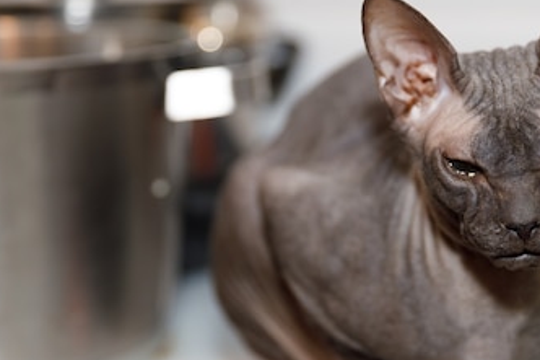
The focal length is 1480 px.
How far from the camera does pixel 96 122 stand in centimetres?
96

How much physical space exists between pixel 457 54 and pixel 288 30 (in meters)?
0.67

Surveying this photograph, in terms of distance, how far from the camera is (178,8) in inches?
47.9

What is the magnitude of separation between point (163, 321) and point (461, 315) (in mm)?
368

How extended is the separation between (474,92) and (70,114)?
0.34m

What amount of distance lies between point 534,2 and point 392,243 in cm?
51

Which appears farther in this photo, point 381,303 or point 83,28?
point 83,28

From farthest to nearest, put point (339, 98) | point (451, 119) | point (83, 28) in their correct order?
point (83, 28), point (339, 98), point (451, 119)

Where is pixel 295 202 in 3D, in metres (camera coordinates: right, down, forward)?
(0.01, 0.01, 0.82)

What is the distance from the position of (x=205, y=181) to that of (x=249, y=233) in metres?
0.31

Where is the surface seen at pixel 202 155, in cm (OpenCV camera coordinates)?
(-5, -2, 119)

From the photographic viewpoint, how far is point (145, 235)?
102cm

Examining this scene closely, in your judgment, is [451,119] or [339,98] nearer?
[451,119]

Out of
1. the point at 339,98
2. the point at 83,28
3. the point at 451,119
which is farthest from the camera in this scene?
the point at 83,28

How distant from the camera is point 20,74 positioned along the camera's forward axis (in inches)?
35.9

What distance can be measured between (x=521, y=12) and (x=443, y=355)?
561 millimetres

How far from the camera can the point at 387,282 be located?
0.77m

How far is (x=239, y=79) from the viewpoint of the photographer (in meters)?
1.10

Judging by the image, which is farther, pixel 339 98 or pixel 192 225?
pixel 192 225

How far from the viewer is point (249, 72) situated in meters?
1.12

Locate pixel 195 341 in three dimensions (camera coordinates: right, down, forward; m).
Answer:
(-0.05, 0.12, 1.10)

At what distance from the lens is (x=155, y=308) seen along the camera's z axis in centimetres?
105

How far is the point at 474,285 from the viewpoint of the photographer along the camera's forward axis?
2.44 feet
